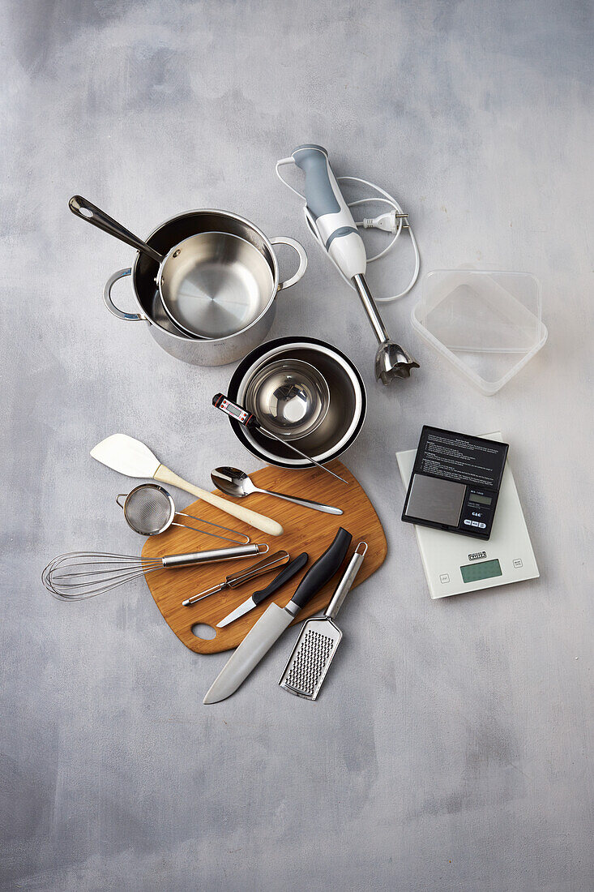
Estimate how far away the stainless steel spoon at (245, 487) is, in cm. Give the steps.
Edge pixels: (217, 468), (338, 515)
Real span across the line of sight ≈ 21.1 cm
Apparent span = √((338 − 217)² + (515 − 468)²) = 130 px
Focal length ≈ 630 px
Depth = focal length × real span / apparent span = 630 × 21.1 / 130 = 102.3 cm
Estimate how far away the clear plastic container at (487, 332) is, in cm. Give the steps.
Edge pixels: (414, 328), (546, 328)
Real span across the line of sight ≈ 22.9 cm
Apparent span = 546 − 414 = 132 px
Depth = focal length × real span / apparent span = 630 × 22.9 / 132 = 109.3 cm
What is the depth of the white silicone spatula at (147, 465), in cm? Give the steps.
Edge pixels: (96, 444), (282, 529)
Real span across the line of sight ≈ 33.9 cm
Apparent span = √((282 − 96)² + (529 − 444)²) = 205 px
Depth = focal length × real span / apparent span = 630 × 33.9 / 205 = 104.2 cm
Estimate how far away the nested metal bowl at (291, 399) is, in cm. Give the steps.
Edge pixels: (243, 400), (329, 400)
Real span across the line of sight ≈ 13.7 cm
Apparent span = 329 − 243 = 86 px
Depth = focal length × real span / apparent span = 630 × 13.7 / 86 = 100.4 cm
